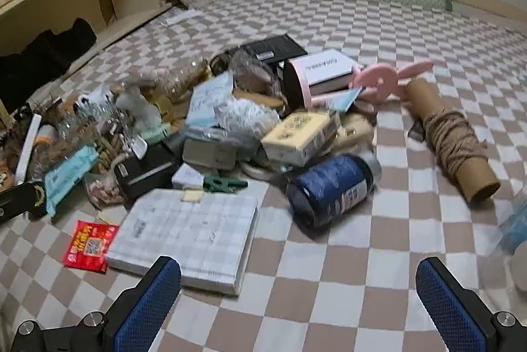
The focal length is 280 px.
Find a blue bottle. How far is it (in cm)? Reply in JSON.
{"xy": [328, 186], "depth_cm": 24.7}
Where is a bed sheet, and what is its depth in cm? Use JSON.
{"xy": [320, 320], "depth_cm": 20.5}
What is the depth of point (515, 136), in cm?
35.8
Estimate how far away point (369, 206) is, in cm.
28.2
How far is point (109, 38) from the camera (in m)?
0.623
